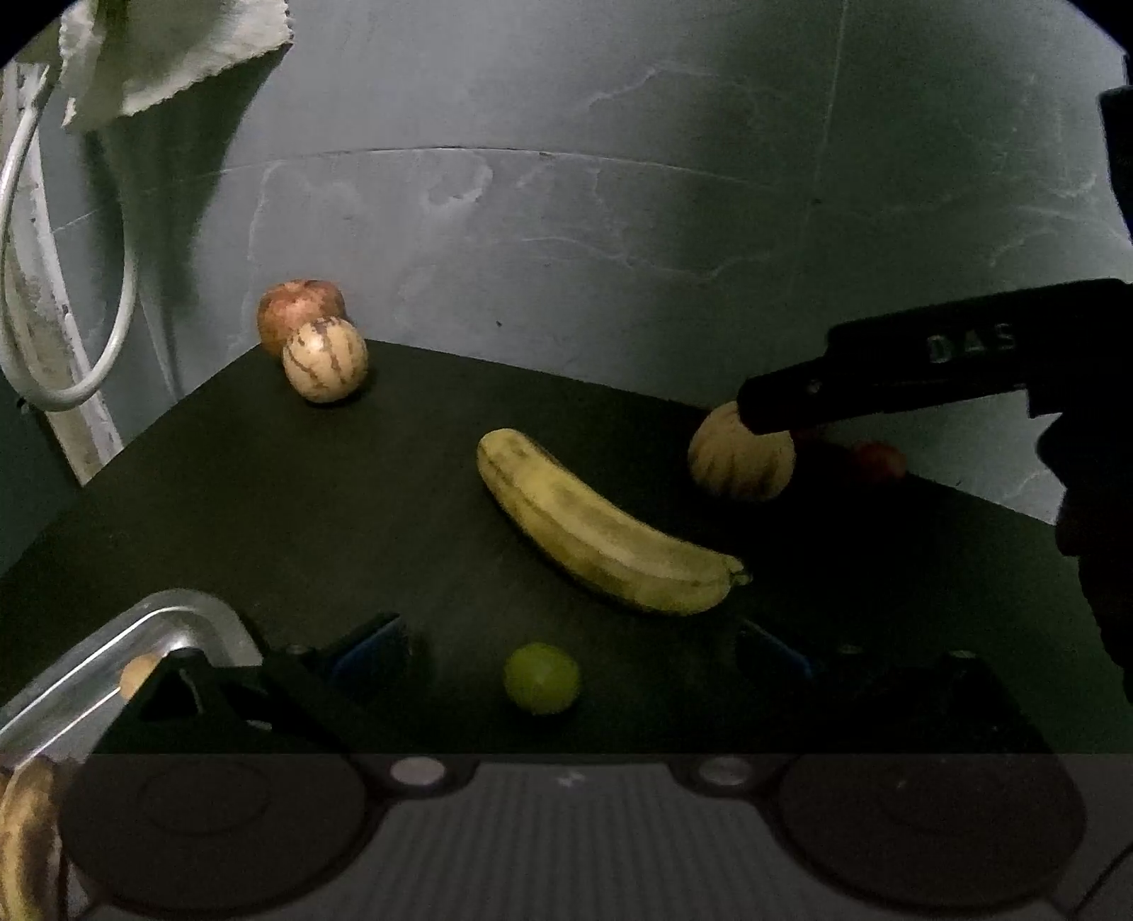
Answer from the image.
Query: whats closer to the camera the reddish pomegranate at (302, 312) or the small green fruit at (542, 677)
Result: The small green fruit.
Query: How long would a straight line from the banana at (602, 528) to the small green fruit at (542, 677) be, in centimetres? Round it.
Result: 6 centimetres.
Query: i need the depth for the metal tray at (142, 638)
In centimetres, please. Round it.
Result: 16 centimetres.
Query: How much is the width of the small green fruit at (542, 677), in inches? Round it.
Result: 1 inch.
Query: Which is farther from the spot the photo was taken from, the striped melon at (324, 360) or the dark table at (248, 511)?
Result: The striped melon.
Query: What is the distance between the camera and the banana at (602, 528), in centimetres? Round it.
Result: 20 centimetres.
